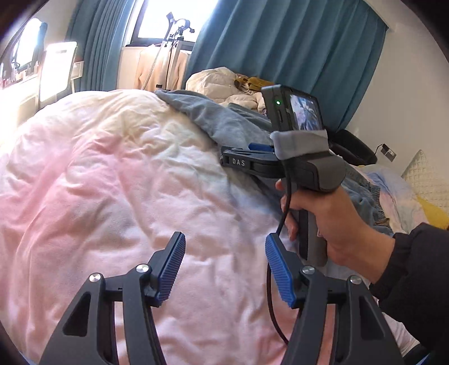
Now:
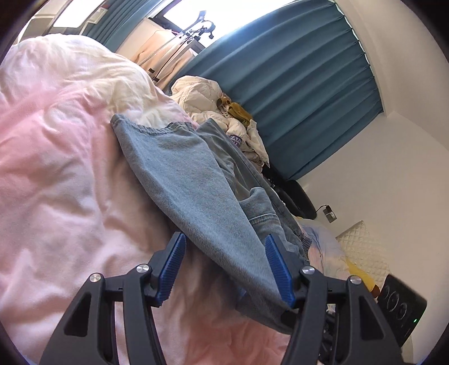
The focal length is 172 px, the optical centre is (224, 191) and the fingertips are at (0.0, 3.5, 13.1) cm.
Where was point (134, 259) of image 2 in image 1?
[191, 271]
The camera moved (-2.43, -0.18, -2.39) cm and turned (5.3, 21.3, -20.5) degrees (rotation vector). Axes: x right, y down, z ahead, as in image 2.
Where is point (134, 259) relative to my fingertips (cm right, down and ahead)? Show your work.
Match in image 1: (191, 271)
Lens distortion: too large to triangulate
Depth by eye ≈ 15.0 cm
Right of the camera ≈ -9.2 cm
Down from the camera ≈ 7.0 cm
Offset = (right, down, depth) − fingertips = (-9.2, 7.0, 15.0) − (0.0, 3.5, 13.1) = (-9.2, 3.5, 1.9) cm
Between the fingers? no
